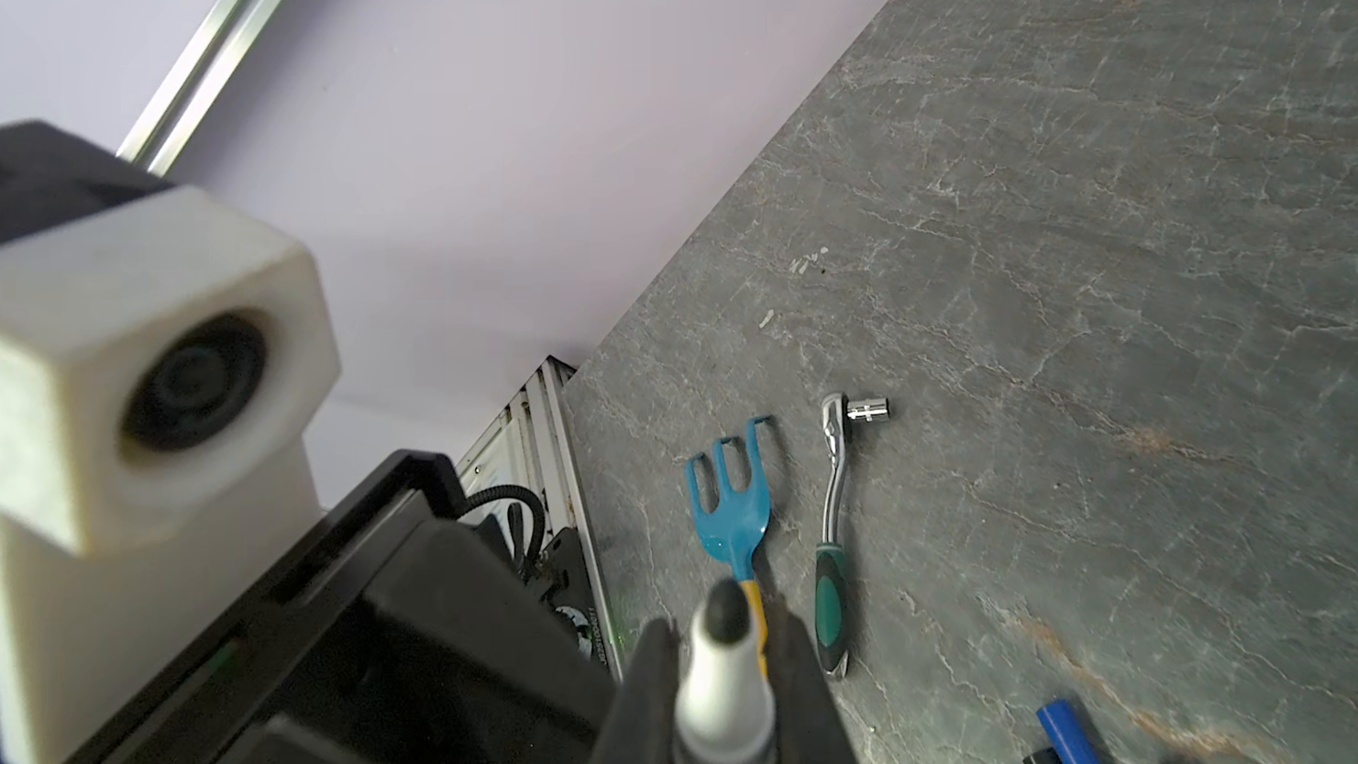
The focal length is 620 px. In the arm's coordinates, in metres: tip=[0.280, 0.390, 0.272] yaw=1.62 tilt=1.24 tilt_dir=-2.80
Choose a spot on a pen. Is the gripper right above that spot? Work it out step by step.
Pen: pixel (725, 709)
Spot straight below the gripper: (1125, 753)
Gap right in the picture: about 0.021 m, after correcting for the viewing angle (in raw pixels, the point is left of the landing spot)
Gap up in the picture: about -0.010 m, after correcting for the viewing angle (in raw pixels, the point is above the landing spot)
Picture right, in the arm's axes = (cos(yaw), sin(yaw)) = (cos(1.62), sin(1.62)) = (-0.049, 0.999)
Picture up, in the arm's axes = (-sin(yaw), cos(yaw)) = (-0.999, -0.049)
Move = gap right * picture right + gap up * picture up = 0.021 * (-0.049, 0.999) + (-0.010) * (-0.999, -0.049) = (0.009, 0.021) m
Target = tip + move = (0.280, 0.390) + (0.009, 0.021) = (0.289, 0.411) m
Distance to move = sqrt(0.009^2 + 0.021^2) = 0.023 m
Lined up (within 0.02 m)? 0.023 >= 0.02, so no
